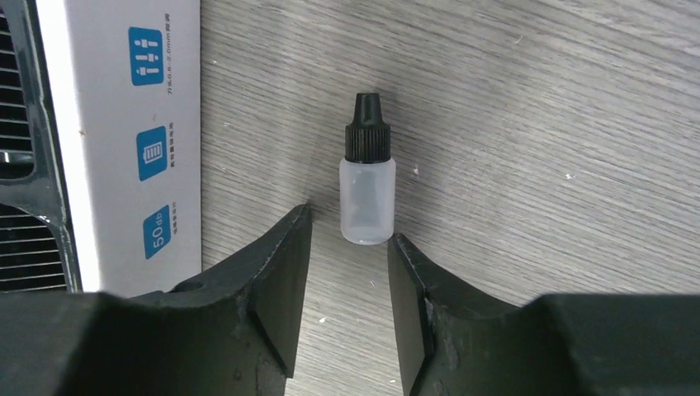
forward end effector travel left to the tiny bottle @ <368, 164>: 0.2 in.
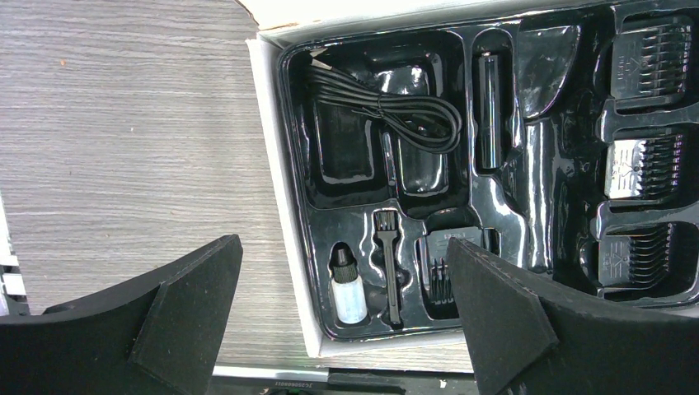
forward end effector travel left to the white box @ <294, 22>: 4.2 in.
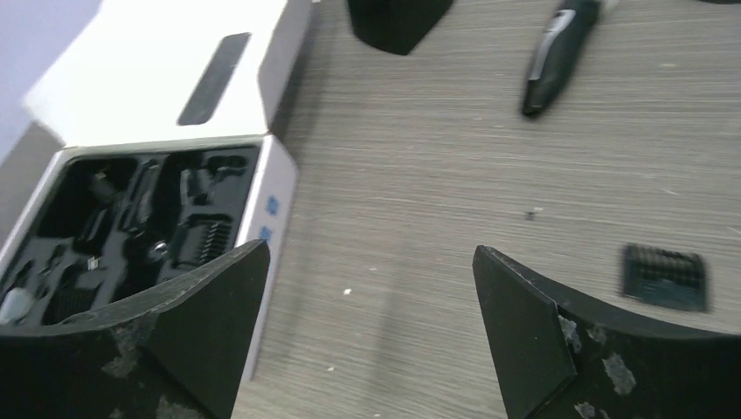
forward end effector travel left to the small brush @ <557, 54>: 9.2 in.
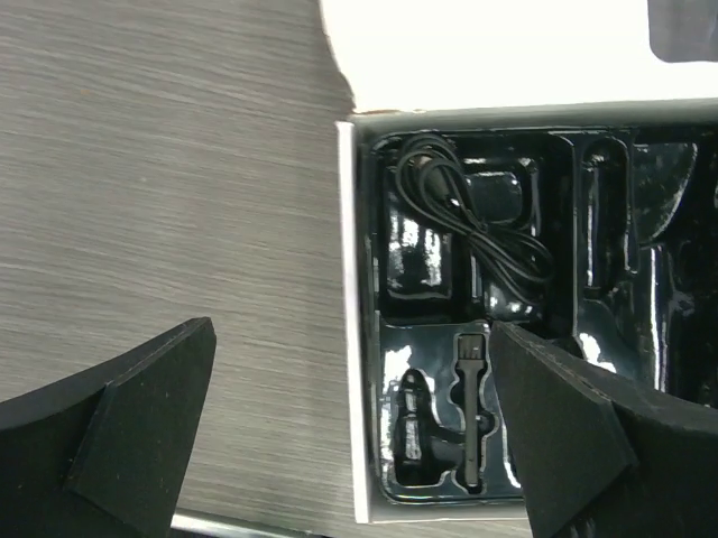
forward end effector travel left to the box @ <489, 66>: 5.5 in.
